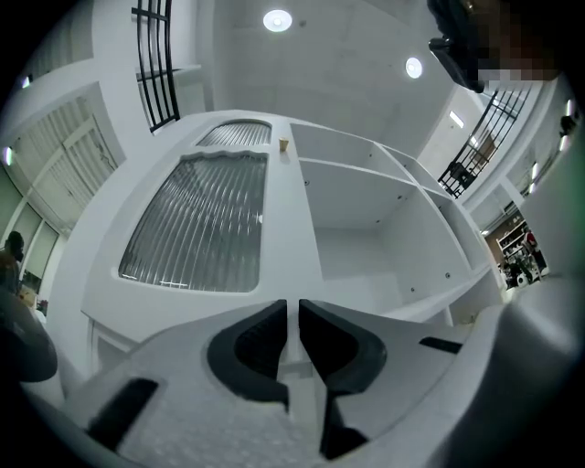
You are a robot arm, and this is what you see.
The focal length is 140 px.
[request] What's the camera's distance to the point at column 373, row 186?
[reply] 34 cm
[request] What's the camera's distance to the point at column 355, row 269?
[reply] 42 cm
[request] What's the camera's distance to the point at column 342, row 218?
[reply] 45 cm
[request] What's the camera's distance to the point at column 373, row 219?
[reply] 47 cm
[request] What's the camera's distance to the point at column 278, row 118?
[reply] 39 cm
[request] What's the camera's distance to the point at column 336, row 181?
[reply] 32 cm
